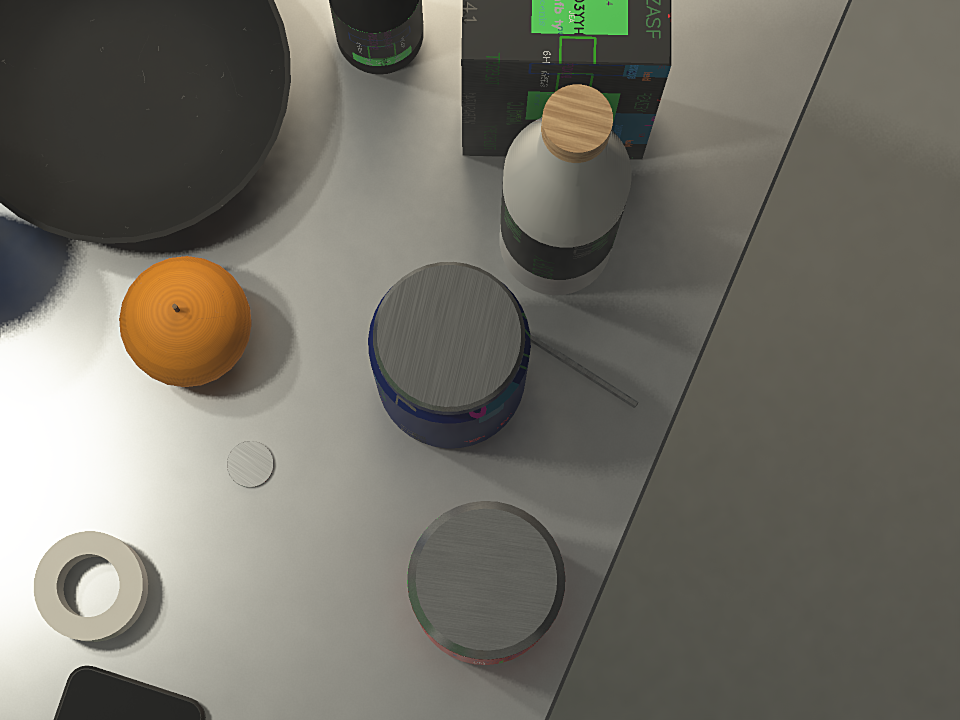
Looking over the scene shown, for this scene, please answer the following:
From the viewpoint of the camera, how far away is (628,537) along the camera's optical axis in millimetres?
1879

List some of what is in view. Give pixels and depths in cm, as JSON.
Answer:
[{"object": "bottle", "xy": [564, 193], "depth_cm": 94.9}]

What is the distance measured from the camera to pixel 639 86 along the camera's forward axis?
1.00m

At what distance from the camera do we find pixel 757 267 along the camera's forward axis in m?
1.92

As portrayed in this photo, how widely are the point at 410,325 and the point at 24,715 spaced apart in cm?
29.5

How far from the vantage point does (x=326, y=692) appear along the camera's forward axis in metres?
1.08

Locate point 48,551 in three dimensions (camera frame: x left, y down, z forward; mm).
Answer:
(220, 98, 1073)

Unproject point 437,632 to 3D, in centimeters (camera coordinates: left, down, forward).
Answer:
(2.0, 12.6, 97.7)

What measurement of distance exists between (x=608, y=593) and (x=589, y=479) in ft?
2.58

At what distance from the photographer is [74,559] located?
3.535ft

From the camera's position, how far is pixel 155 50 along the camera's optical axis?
113.3 centimetres

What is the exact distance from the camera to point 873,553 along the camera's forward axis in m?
1.88

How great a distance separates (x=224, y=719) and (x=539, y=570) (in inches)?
8.05

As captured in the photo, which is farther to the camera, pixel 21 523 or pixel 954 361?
pixel 954 361

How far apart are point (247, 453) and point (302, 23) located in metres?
0.24

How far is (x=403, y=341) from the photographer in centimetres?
98.9

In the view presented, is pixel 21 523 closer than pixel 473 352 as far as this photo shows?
No

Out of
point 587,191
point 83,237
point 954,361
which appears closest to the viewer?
point 587,191
